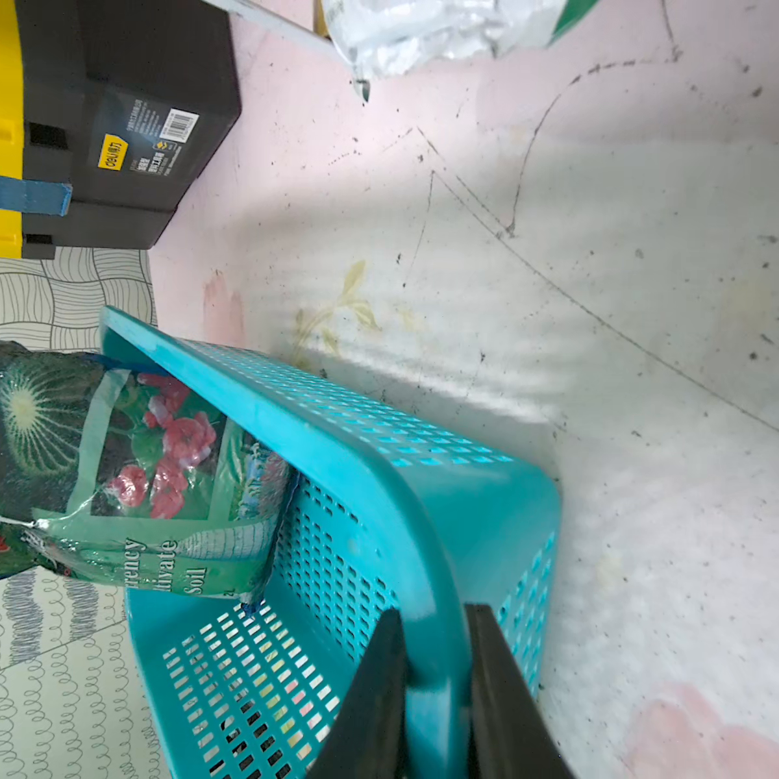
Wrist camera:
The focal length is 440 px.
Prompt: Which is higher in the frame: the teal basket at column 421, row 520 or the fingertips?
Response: In the frame, the teal basket at column 421, row 520 appears higher than the fingertips.

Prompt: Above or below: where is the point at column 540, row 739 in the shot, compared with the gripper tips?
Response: The point at column 540, row 739 appears below the gripper tips in the shot.

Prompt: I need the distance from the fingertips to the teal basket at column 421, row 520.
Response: Looks like 31 mm.

